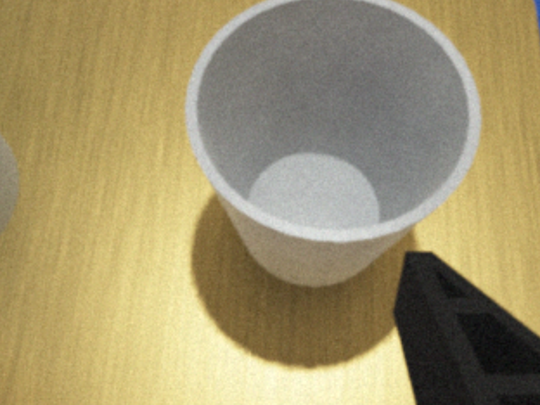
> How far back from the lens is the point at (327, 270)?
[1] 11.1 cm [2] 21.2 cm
2
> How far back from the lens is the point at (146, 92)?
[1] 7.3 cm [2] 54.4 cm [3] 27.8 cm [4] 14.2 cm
3
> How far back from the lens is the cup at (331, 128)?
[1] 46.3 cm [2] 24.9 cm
2
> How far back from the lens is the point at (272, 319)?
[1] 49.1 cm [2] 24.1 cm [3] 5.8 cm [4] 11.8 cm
2
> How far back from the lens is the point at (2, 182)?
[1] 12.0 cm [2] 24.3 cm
2
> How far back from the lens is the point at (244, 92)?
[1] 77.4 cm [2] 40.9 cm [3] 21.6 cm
3
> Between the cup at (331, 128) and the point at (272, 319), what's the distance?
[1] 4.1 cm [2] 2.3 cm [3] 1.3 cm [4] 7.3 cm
4
